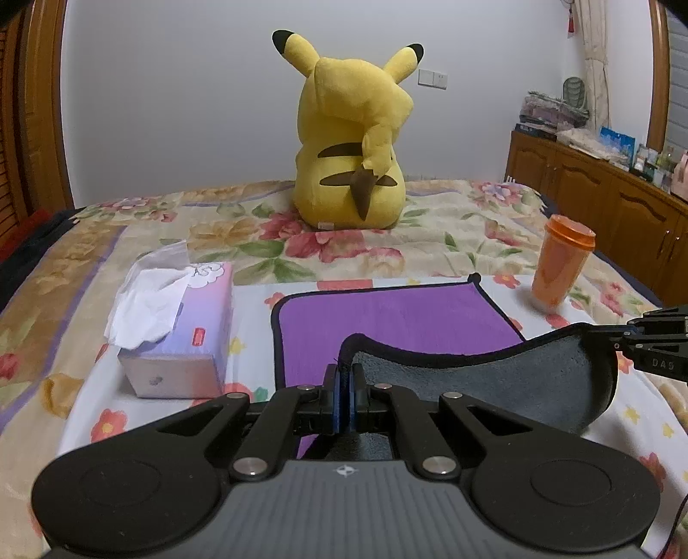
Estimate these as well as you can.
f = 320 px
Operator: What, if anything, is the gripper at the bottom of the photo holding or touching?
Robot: A dark-edged cloth
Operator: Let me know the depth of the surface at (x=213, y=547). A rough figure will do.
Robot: 4 centimetres, roughly.
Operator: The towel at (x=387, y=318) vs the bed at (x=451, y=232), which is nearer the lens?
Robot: The towel sits closer.
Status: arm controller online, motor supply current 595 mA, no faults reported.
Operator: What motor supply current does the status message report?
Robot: The reported motor supply current is 595 mA.
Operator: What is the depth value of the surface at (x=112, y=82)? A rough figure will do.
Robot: Around 97 centimetres.
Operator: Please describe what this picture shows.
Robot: Black robotic grippers are handling a purple and grey cloth on a floral-covered bed, with a tissue box, an orange cup and a large yellow plush toy nearby.
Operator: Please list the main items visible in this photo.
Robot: Plush toy, tissue box, orange cup, cloth, bed, wooden cabinets, grippers
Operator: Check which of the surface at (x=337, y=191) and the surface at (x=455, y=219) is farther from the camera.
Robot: It would be the surface at (x=455, y=219).
